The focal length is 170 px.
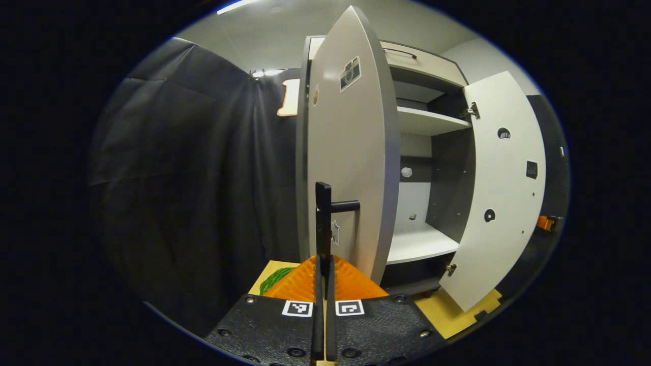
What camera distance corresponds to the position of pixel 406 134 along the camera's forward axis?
22.01 inches

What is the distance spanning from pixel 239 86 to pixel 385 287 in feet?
4.306

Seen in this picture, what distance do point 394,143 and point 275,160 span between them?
2.869 feet

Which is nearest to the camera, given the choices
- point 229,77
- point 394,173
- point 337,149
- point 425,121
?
point 394,173

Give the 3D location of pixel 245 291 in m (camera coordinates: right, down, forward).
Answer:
(-0.451, 0.684, 0.653)

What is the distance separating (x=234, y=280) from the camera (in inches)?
23.72

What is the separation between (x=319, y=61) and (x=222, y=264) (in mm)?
869

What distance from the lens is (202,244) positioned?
455 millimetres

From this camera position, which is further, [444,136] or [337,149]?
[444,136]

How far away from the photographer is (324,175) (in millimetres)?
223

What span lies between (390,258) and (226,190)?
74.6cm

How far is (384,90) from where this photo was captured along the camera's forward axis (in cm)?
9.3

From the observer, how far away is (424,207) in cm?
60.5

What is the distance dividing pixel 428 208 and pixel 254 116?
1.113 m

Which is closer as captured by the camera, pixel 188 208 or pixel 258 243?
pixel 188 208

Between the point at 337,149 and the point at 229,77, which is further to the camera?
the point at 229,77

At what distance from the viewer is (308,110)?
300 mm

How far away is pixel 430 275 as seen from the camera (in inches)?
17.15

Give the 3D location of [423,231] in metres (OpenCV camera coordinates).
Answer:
(0.383, 0.204, 0.527)

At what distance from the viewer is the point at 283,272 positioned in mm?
582

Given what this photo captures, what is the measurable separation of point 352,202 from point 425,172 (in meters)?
0.592

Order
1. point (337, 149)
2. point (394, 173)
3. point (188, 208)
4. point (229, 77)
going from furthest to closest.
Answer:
point (229, 77), point (188, 208), point (337, 149), point (394, 173)

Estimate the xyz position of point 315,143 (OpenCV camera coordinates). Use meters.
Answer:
(-0.017, -0.079, 0.262)
